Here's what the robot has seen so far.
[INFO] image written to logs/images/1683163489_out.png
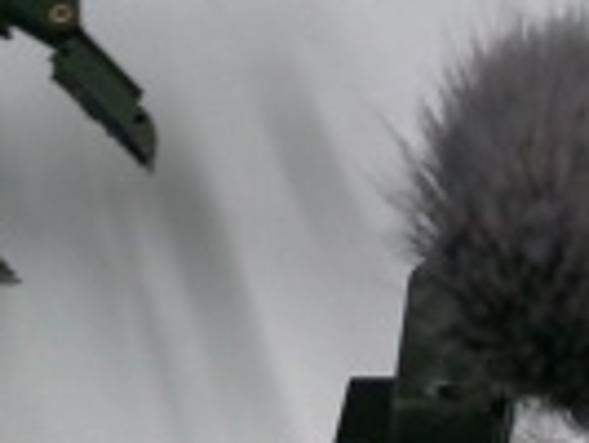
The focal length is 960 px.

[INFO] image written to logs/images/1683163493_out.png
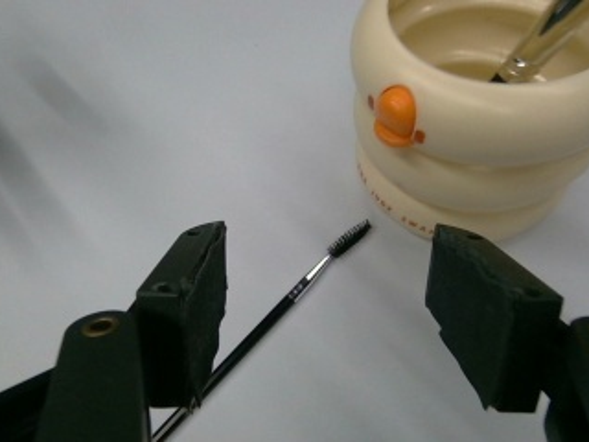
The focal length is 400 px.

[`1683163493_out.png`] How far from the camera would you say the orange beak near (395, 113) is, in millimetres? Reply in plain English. Measured from the camera, the orange beak near (395, 113) is 131 mm away.
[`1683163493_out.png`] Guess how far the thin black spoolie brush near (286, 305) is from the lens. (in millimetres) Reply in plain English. The thin black spoolie brush near (286, 305) lies at roughly 200 mm from the camera.
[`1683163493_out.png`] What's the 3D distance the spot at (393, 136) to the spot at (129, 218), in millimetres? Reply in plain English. The real-world distance between the spot at (393, 136) and the spot at (129, 218) is approximately 173 mm.
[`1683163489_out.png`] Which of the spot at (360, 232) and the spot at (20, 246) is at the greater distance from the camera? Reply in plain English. Between the spot at (360, 232) and the spot at (20, 246), the more distant from the lens is the spot at (20, 246).
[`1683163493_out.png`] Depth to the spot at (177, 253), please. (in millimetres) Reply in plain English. From where the picture was taken, the spot at (177, 253) is about 85 mm away.
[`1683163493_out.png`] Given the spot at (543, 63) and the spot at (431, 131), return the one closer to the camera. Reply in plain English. Of the spot at (543, 63) and the spot at (431, 131), nearest the camera position is the spot at (431, 131).
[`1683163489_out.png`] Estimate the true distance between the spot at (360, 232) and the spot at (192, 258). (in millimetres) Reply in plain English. A straight line from the spot at (360, 232) to the spot at (192, 258) would be 68 mm long.
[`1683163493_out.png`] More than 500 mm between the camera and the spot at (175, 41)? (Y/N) N
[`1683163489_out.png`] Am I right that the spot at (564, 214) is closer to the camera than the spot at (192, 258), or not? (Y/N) Y
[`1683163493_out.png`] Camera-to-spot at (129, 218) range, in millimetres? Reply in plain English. The estimated depth of the spot at (129, 218) from the camera is 244 mm.
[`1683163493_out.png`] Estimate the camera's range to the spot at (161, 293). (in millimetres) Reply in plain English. The distance from the camera to the spot at (161, 293) is 70 mm.
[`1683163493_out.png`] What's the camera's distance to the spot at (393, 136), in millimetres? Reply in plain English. From the lens, the spot at (393, 136) is about 140 mm away.
